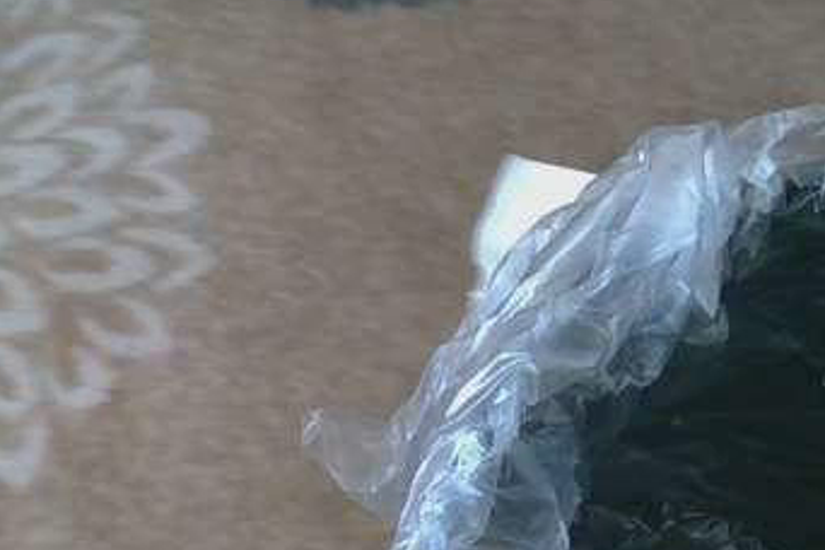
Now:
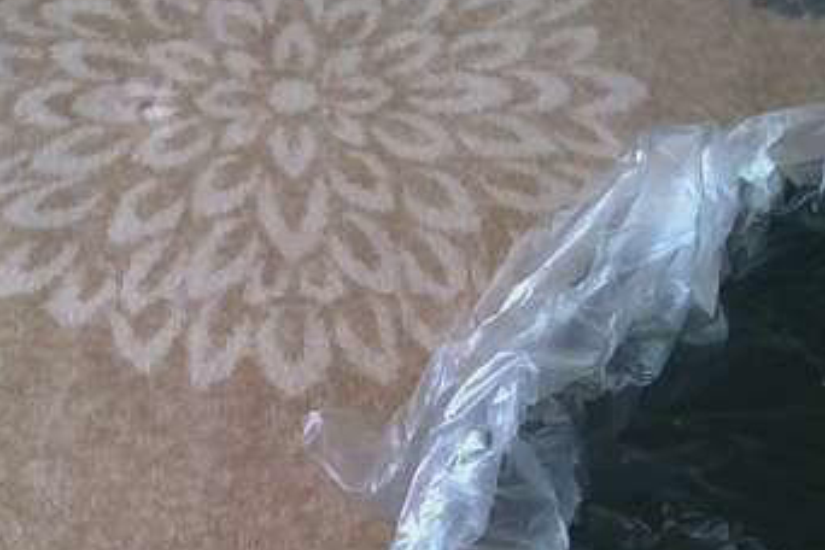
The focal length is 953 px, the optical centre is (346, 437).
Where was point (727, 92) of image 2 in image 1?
[293, 109]
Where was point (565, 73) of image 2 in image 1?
[121, 123]
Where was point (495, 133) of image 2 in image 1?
[53, 209]
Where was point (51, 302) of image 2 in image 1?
out of view
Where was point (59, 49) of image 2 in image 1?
out of view
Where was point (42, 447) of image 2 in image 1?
out of view
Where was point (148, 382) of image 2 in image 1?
out of view
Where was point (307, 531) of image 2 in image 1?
out of view
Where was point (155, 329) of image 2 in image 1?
out of view
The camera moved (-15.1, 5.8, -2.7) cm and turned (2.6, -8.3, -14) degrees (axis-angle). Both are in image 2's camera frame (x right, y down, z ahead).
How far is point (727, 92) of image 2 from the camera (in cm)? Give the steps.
In image 1: (293, 109)
Lens distortion: small
Corrected for the turn = (293, 109) rotated by (-2.6, 8.3, 14) degrees = (505, 168)
Disparity in x = 505 − 727 = -222 px
Pixels from centre = 505 − 346 = 159 px
Depth = (focal length × move right − pixels from centre × move ahead) ÷ disparity = (953 × (-15.1) − 159 × (-2.7)) ÷ (-222) = (-14390.3 − (-429.3)) ÷ (-222) = -13961 ÷ (-222) = 62.9 cm
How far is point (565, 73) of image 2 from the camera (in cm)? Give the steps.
In image 1: (121, 123)
Lens distortion: small
Corrected for the turn = (121, 123) rotated by (-2.6, 8.3, 14) degrees = (338, 148)
Disparity in x = 338 − 565 = -227 px
Pixels from centre = 338 − 346 = -8 px
Depth = (focal length × move right − pixels from centre × move ahead) ÷ disparity = (953 × (-15.1) − (-8) × (-2.7)) ÷ (-227) = (-14390.3 − 21.6) ÷ (-227) = -14411.9 ÷ (-227) = 63.5 cm
